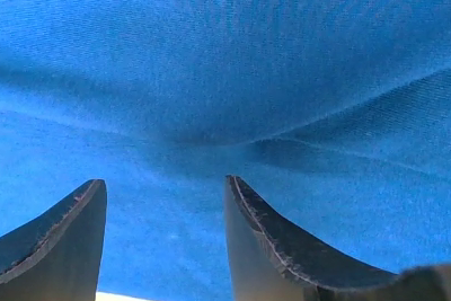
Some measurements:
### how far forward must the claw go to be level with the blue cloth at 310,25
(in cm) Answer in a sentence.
Looking down the gripper's axis, the fingertips are behind the blue cloth at 310,25 by 2.6 cm.

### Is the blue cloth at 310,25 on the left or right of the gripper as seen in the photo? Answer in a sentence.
Horizontally, the blue cloth at 310,25 is offset from the gripper to the right.

